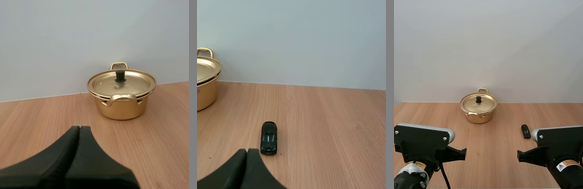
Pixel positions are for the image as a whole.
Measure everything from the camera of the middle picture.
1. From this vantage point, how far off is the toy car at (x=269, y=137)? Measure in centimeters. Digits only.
28.3
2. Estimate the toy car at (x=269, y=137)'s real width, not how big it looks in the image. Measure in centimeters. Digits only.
2.6
